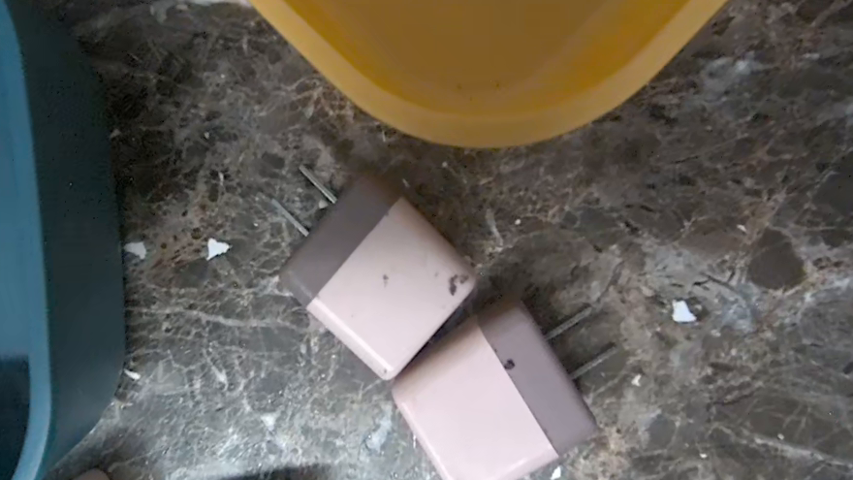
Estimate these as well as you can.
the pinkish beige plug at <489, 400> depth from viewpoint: 0.183 m
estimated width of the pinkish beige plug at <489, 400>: 0.045 m
